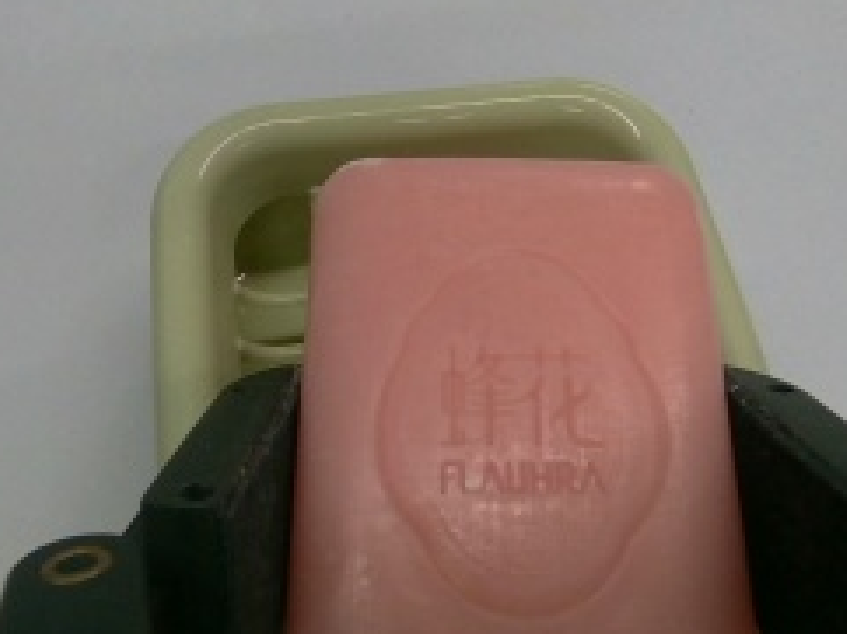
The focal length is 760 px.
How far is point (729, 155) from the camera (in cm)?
16.1
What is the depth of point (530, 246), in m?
0.083
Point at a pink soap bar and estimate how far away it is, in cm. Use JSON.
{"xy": [523, 632], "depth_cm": 7.0}
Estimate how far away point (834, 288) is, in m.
0.151
